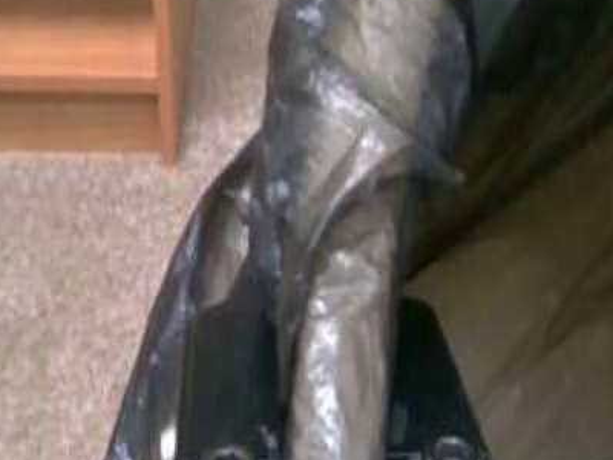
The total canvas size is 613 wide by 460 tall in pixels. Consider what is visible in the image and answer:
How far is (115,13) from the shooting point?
75.9 cm

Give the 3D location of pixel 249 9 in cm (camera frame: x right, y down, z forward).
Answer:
(-7.0, -19.7, 92.0)

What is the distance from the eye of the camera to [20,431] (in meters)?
0.51

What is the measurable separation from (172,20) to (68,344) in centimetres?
23.5

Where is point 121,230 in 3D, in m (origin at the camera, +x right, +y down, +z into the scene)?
(-0.164, 0.001, 0.669)

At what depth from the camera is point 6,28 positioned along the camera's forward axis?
0.73m

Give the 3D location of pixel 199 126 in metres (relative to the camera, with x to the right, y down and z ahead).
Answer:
(-0.108, -0.079, 0.772)

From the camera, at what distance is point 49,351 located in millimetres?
572

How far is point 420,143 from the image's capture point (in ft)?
0.39

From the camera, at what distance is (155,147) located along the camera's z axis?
73.6 centimetres

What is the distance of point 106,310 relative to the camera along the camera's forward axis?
1.993 ft

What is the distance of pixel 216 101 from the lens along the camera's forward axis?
0.80 meters

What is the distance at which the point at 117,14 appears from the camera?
75.5cm
